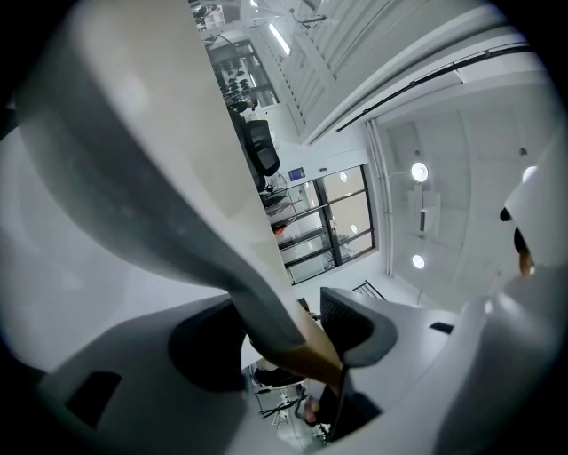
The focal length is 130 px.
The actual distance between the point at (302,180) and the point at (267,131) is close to 312 centimeters.
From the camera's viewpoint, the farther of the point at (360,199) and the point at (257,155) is the point at (360,199).
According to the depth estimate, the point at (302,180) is 368 centimeters from the camera.
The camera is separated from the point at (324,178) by 407 centimeters.
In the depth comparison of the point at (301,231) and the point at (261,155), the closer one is the point at (261,155).
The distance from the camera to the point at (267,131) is 70 centimeters.
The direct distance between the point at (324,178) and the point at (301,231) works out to 190 centimeters.
